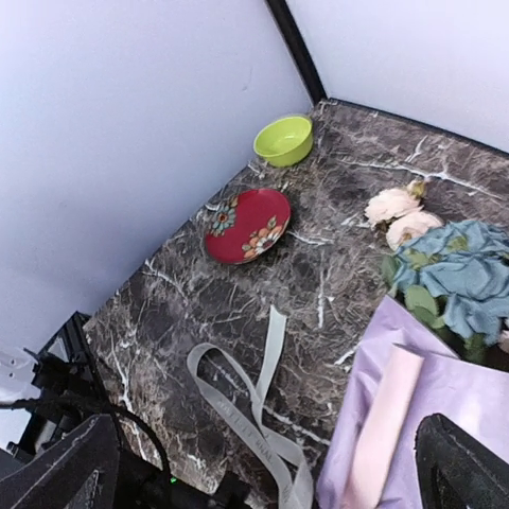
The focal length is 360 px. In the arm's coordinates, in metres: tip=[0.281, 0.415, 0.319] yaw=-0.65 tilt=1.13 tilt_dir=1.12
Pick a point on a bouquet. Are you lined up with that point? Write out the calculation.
Bouquet: at (486, 341)
Going straight down, the gripper lands at: (377, 468)
Error right in the image ≈ 0.117 m
Error up in the image ≈ 0.093 m
Image right, in the arm's axes = (cos(yaw), sin(yaw)) = (cos(-0.65), sin(-0.65)) = (0.796, -0.605)
Image up, in the arm's axes = (-sin(yaw), cos(yaw)) = (0.605, 0.796)
Move = error right · image right + error up · image up = 0.117 · (0.796, -0.605) + 0.093 · (0.605, 0.796) = (0.149, 0.003) m
Target = tip + move = (0.281, 0.415) + (0.149, 0.003) = (0.430, 0.418) m
Distance to move = √(0.149² + 0.003²) = 0.149 m
Lined up (within 0.02 m)? 0.149 ≥ 0.02, so no
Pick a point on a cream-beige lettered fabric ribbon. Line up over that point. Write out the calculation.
Cream-beige lettered fabric ribbon: at (271, 448)
Going straight down, the gripper lands at: (377, 468)
Error right in the image ≈ -0.128 m
Error up in the image ≈ 0.037 m
Image right, in the arm's axes = (cos(yaw), sin(yaw)) = (cos(-0.65), sin(-0.65)) = (0.796, -0.605)
Image up, in the arm's axes = (-sin(yaw), cos(yaw)) = (0.605, 0.796)
Move = error right · image right + error up · image up = -0.128 · (0.796, -0.605) + 0.037 · (0.605, 0.796) = (-0.080, 0.107) m
Target = tip + move = (0.281, 0.415) + (-0.080, 0.107) = (0.201, 0.522) m
Distance to move = √((-0.080)² + 0.107²) = 0.134 m
Lined up already (within 0.02 m)? 0.134 ≥ 0.02, so no
